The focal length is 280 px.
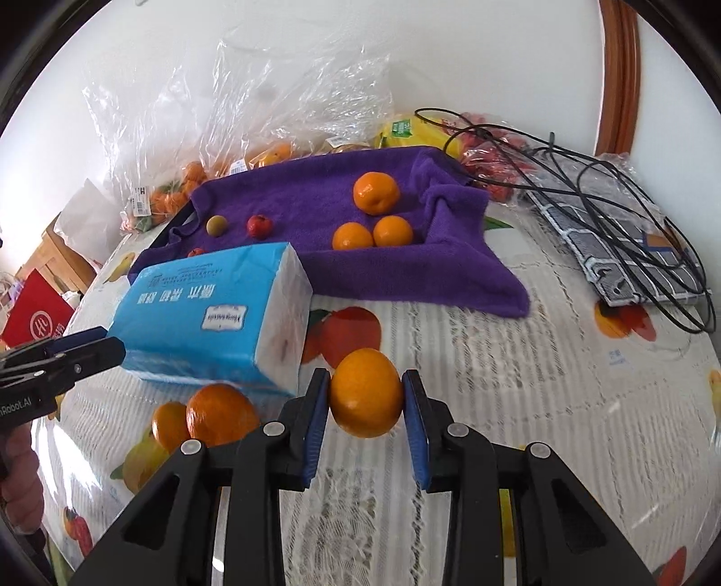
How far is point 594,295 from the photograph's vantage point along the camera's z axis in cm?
16.8

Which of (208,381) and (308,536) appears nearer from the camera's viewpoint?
(308,536)

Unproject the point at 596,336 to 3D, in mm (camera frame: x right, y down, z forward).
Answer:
(166, 21, 148)

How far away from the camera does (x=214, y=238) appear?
289mm

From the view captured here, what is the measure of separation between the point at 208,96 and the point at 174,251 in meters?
0.304

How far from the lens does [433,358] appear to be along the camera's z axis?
6.50 inches

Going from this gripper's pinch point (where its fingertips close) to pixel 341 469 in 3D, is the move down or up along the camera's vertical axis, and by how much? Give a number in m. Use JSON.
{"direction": "down", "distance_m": 0.051}

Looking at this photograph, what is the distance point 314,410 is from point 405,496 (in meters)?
0.078

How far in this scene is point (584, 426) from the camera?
116 mm

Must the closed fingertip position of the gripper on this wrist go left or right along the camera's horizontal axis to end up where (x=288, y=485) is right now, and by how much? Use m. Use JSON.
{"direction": "left", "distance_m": 0.023}

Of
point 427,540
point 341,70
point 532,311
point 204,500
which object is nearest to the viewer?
point 204,500

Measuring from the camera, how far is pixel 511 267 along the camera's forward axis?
0.656 feet

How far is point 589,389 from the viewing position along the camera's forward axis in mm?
129

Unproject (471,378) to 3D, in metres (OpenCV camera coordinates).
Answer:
(0.063, 0.043, 0.153)

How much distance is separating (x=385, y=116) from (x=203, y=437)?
0.392m

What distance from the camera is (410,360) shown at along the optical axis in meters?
0.167

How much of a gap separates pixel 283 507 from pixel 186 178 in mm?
505

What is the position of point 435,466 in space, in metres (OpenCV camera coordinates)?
(0.019, 0.044, 0.066)

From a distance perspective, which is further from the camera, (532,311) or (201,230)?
(201,230)

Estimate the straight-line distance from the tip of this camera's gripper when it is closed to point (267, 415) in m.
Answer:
0.074

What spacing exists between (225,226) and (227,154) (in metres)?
0.160

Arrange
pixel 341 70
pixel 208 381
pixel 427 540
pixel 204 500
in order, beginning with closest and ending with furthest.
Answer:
pixel 204 500
pixel 427 540
pixel 208 381
pixel 341 70

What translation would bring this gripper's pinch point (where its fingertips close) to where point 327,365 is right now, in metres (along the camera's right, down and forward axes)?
(-0.025, 0.001, 0.044)

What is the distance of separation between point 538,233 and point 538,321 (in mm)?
107

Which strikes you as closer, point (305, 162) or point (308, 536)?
point (308, 536)

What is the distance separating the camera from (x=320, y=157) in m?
0.319

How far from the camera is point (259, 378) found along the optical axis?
0.131 meters
